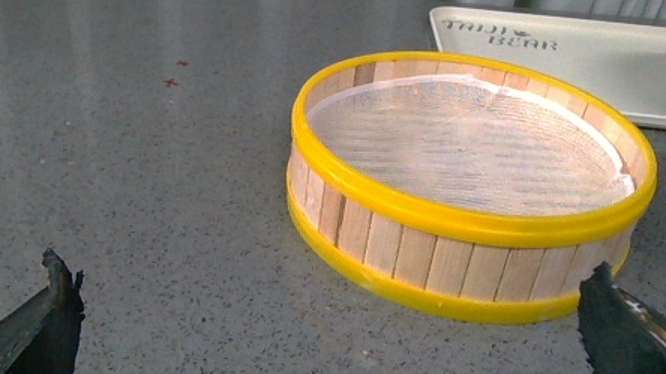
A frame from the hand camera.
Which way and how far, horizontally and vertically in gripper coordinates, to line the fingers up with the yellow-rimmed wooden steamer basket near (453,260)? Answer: 8.4 cm right; 12.1 cm down.
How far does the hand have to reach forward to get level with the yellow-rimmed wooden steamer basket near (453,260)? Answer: 16.3 cm.
